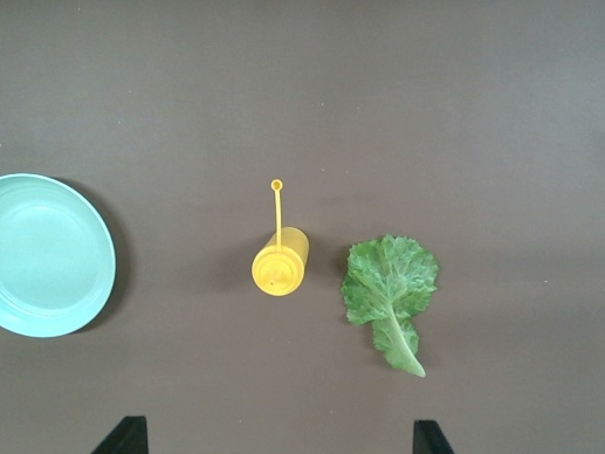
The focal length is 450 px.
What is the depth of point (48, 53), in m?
0.514
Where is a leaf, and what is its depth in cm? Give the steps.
Position in the image: (390, 280)
Edge pixels: (380, 350), (395, 238)
Size in the image = √((395 - 380)² + (350 - 238)²) = 113 px
Actual size ≈ 13.7 cm
Depth = focal length × actual size / size in the image = 450 × 13.7 / 113 = 54.6 cm
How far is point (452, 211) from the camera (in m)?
0.536
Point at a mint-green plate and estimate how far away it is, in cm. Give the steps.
Position in the image: (32, 246)
Edge pixels: (32, 174), (32, 336)
Size in the image = 336 - 174 = 162 px
Actual size ≈ 19.8 cm
Depth = focal length × actual size / size in the image = 450 × 19.8 / 162 = 55.0 cm
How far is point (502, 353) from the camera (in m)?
0.569
